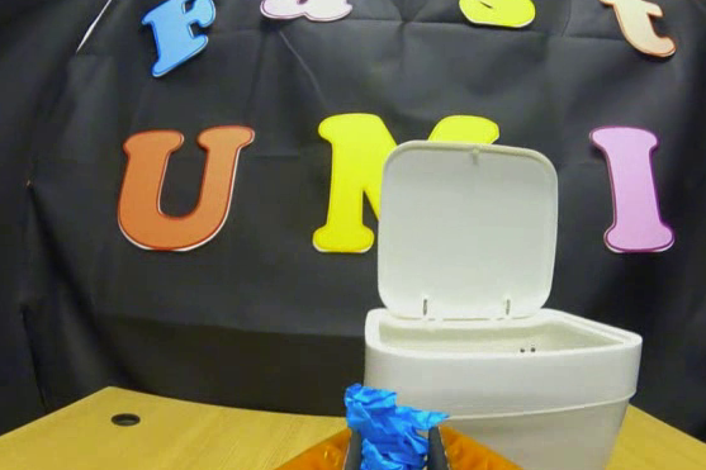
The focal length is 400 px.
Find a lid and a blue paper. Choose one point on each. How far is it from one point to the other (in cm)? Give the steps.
Lid: at (467, 193), depth ~ 37.8 cm
Blue paper: at (393, 427), depth ~ 14.2 cm
Gap across the image ~ 16.3 cm
Depth gap = 37.8 - 14.2 = 23.6 cm
Total distance = sqrt(gap across the image**2 + depth gap**2) = sqrt(16.3**2 + 23.6**2) = 28.7 cm
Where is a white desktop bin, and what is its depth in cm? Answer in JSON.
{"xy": [483, 357], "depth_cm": 20.3}
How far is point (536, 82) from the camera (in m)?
0.716
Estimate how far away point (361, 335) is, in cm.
67.7
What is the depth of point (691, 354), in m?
0.659
